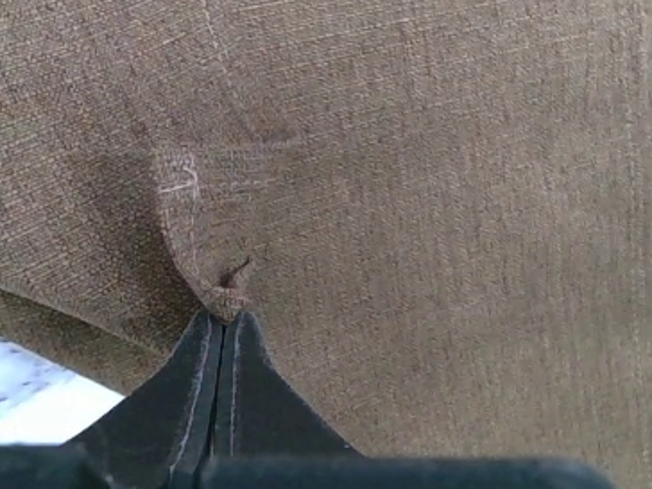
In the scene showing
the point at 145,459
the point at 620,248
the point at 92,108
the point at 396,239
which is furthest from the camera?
the point at 620,248

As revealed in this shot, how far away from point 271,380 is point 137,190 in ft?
0.27

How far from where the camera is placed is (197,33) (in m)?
0.17

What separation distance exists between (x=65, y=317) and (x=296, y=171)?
71mm

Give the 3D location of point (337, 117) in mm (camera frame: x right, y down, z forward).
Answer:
(3, -34, 191)

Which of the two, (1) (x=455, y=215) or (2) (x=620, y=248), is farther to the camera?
(2) (x=620, y=248)

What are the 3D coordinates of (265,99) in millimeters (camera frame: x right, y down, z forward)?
(-16, -37, 181)

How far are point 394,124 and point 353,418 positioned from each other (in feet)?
0.28

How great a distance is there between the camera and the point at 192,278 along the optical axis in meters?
0.16

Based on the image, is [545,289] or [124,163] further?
[545,289]

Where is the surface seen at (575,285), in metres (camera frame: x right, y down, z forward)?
(0.084, 0.014, 0.245)

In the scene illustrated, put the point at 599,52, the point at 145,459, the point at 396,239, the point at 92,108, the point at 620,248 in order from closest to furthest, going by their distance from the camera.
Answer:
1. the point at 145,459
2. the point at 92,108
3. the point at 396,239
4. the point at 599,52
5. the point at 620,248

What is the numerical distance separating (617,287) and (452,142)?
8.9 cm

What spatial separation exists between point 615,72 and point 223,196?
0.452 ft

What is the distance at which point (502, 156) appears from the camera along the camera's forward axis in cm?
22.0

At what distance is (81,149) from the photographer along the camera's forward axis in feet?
0.53

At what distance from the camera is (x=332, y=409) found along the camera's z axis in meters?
0.21

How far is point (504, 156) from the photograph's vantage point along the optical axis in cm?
22.0

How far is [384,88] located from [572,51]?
0.221 ft

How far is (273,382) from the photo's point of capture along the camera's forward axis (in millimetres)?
104

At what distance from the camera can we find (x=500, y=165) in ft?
0.72

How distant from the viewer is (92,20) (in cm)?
15.7

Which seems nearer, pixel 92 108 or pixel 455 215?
pixel 92 108
